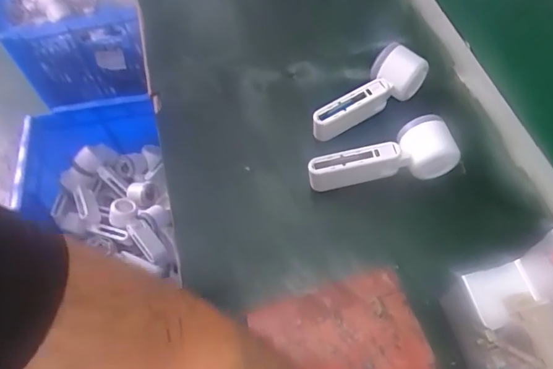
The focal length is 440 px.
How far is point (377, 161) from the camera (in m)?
0.470
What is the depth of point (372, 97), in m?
0.505
